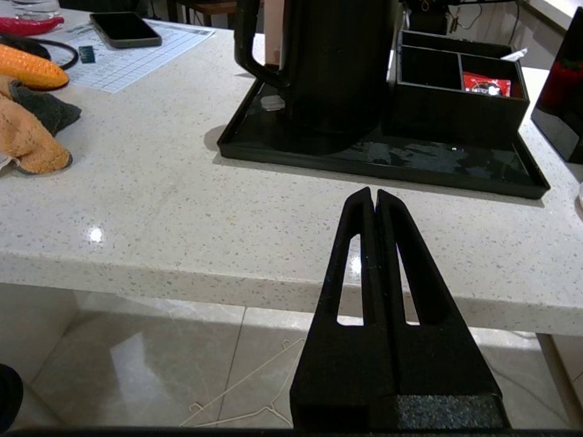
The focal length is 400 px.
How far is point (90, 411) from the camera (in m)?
1.072
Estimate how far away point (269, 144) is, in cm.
44.0
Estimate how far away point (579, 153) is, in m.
0.495
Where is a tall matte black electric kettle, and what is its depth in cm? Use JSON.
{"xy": [337, 31], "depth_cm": 40.7}
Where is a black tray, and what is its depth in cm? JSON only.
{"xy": [489, 167], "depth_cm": 46.2}
